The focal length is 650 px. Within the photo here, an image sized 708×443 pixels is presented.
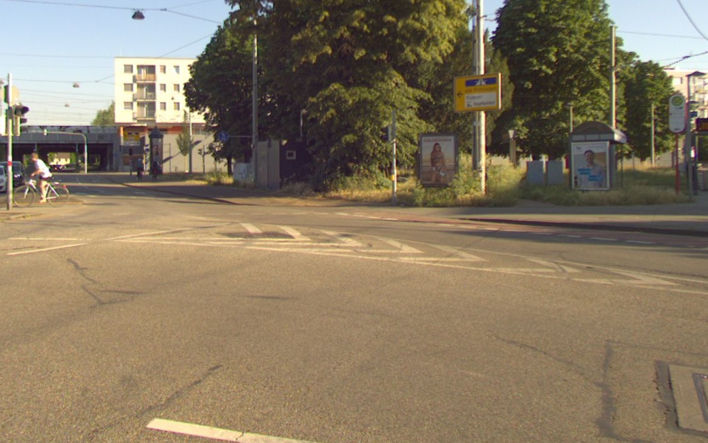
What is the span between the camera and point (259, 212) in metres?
22.3

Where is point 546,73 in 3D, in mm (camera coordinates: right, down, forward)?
(11358, -8693, 40746)

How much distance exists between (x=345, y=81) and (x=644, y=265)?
21.0m

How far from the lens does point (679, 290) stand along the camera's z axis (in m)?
8.48

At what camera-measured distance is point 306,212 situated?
73.8 feet

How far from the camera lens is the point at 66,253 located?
31.5 feet

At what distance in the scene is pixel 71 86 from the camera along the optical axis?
5191cm

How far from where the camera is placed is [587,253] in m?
11.6

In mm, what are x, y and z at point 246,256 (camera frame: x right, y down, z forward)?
(-1611, 511, 9643)

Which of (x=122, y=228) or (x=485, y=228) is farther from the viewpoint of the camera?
(x=485, y=228)

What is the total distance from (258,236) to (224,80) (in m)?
42.2

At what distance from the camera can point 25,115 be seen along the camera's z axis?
19.0 m

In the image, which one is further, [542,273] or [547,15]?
[547,15]

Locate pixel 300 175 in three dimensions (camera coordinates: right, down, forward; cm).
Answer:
(-282, -234, 3431)

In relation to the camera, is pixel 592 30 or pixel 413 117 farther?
pixel 592 30

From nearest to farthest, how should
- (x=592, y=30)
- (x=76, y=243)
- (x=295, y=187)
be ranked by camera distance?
(x=76, y=243) < (x=295, y=187) < (x=592, y=30)

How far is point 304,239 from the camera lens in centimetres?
1238

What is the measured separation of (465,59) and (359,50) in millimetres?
7072

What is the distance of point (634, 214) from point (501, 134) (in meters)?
24.3

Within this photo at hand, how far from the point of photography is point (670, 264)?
10.4 metres

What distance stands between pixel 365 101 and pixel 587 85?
19674mm

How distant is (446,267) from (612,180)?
65.2ft

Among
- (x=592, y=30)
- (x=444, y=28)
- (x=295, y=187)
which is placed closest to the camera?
(x=444, y=28)
